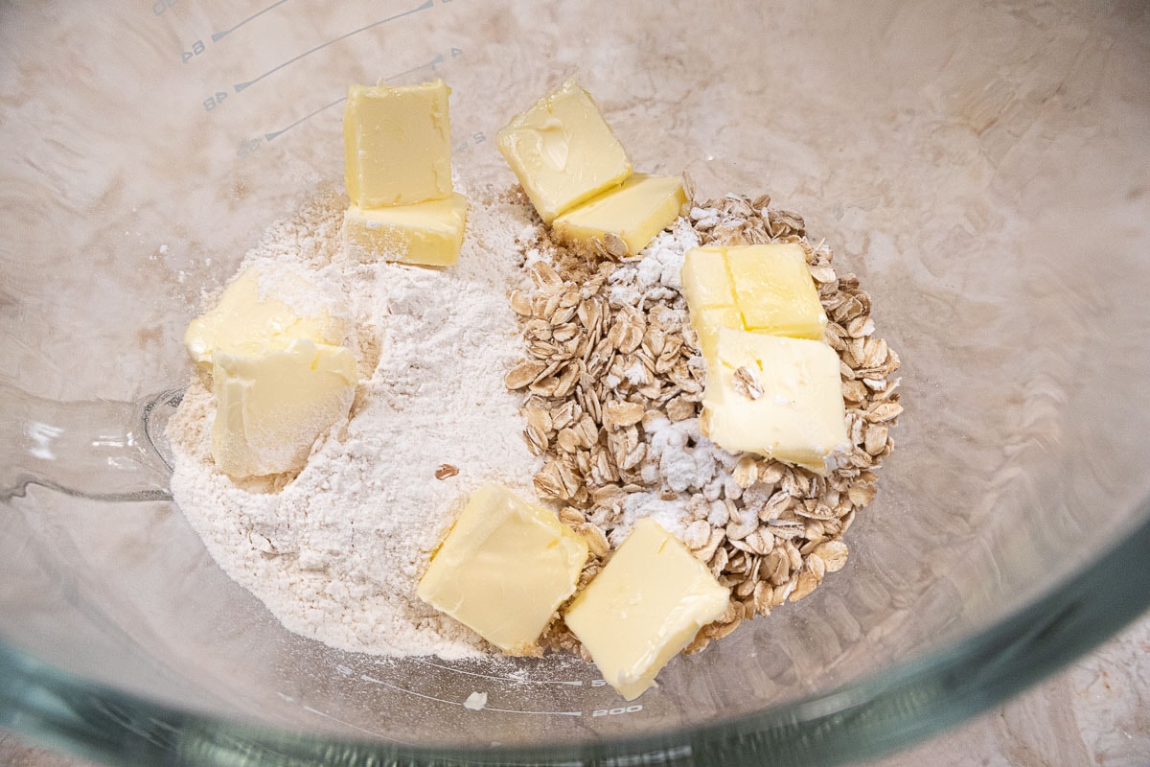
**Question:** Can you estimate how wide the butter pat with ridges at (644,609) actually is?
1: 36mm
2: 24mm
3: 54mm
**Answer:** 1

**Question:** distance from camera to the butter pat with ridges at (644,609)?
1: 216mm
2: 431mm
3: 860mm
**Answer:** 1

